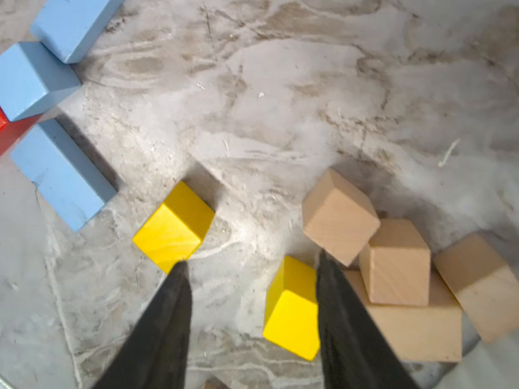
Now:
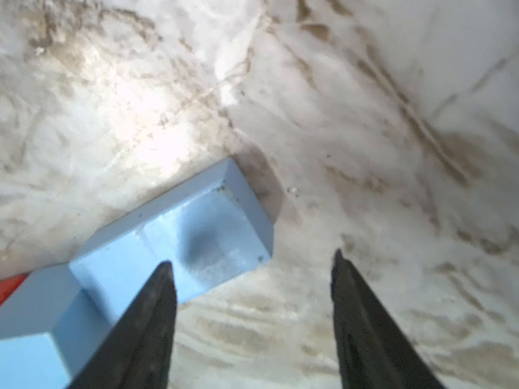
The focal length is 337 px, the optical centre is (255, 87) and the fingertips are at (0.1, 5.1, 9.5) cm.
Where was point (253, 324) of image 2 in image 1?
[149, 52]
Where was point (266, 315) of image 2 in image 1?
[154, 42]
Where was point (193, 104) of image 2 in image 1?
out of view
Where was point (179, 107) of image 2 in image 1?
out of view
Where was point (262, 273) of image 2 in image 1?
[143, 14]
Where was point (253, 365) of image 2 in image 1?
[160, 83]
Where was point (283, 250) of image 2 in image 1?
out of view
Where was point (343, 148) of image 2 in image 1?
out of view
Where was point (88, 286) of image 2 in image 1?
[42, 38]
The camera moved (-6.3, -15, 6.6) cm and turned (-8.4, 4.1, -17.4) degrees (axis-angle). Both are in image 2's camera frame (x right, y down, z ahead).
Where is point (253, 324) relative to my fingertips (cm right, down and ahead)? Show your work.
Same point in image 1: (149, 52)
Lens distortion: small
Corrected for the turn = (149, 52) rotated by (8.4, -4.1, 17.4) degrees = (142, -36)
Parallax in y = -36 - 324 = -360 px
Pixels from centre = -36 - 87 = -123 px
Depth = (focal length * move down - pixels from centre * move ahead) / parallax = (337 * (-15) - (-123) * 6.6) / (-360) = (-5055 - (-811.8)) / (-360) = -4243.2 / (-360) = 11.8 cm
Right of the camera ≈ -0.1 cm
Down from the camera ≈ 7.7 cm
From the fingertips = (right, down, depth) - fingertips = (-0.1, 7.7, 11.8) - (0.1, 5.1, 9.5) = (-0.2, 2.6, 2.3) cm
Is that point where the fingertips would close? no
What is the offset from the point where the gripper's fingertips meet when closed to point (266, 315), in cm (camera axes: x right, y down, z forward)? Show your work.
Same point in image 1: (154, 42)
Lens distortion: small
Corrected for the turn = (154, 42) rotated by (8.4, -4.1, 17.4) degrees = (150, -45)
Parallax in y = -45 - 315 = -360 px
Pixels from centre = -45 - 87 = -132 px
Depth = (focal length * move down - pixels from centre * move ahead) / parallax = (337 * (-15) - (-132) * 6.6) / (-360) = (-5055 - (-871.2)) / (-360) = -4183.8 / (-360) = 11.6 cm
Right of the camera ≈ 0.4 cm
Down from the camera ≈ 7.3 cm
From the fingertips = (right, down, depth) - fingertips = (0.4, 7.3, 11.6) - (0.1, 5.1, 9.5) = (0.3, 2.2, 2.1) cm
Is that point where the fingertips would close? no
